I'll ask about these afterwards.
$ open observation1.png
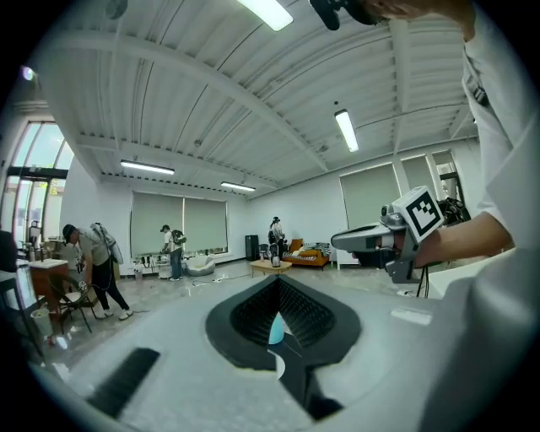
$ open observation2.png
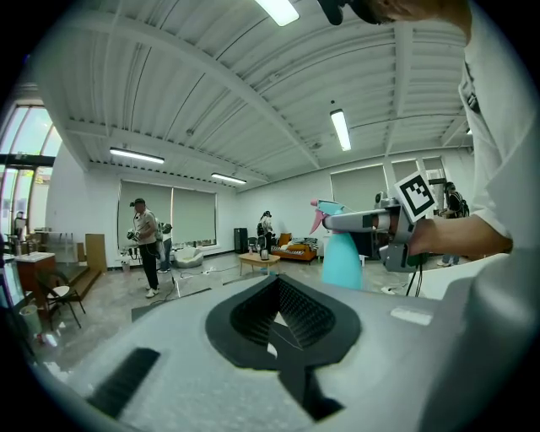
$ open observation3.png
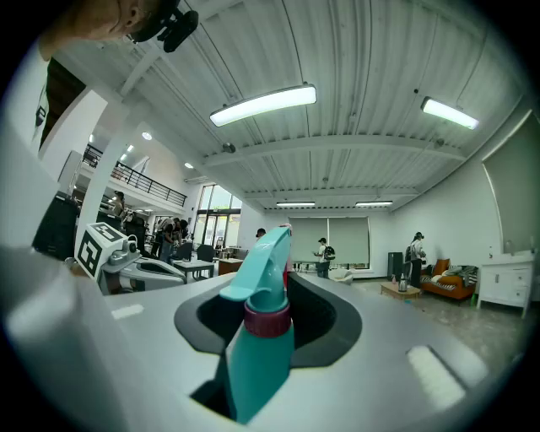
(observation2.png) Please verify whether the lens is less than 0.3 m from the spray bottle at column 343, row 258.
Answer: Yes.
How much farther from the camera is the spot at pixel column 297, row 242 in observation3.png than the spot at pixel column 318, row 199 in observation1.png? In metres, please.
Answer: 1.49 m.
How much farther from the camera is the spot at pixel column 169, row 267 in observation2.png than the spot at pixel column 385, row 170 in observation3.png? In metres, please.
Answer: 0.43 m.
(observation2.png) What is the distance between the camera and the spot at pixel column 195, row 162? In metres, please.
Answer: 3.16 m.
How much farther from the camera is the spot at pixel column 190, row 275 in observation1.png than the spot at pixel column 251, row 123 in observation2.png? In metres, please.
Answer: 1.15 m.
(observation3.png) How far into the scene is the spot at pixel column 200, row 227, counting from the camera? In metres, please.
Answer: 6.63 m.
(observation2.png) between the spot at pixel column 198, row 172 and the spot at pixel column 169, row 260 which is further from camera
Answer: The spot at pixel column 198, row 172.
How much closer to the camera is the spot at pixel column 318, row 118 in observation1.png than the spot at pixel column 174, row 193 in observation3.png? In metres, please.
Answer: 5.15 m.
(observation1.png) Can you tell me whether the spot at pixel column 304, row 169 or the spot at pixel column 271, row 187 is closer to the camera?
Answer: The spot at pixel column 304, row 169.
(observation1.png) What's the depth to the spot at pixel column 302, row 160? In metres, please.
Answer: 3.26 m.
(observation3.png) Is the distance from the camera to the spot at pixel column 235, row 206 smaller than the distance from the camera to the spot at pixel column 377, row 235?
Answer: No.
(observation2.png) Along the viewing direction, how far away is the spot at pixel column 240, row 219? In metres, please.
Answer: 5.56 m.
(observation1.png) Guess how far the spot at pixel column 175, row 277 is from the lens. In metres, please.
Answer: 2.70 m.
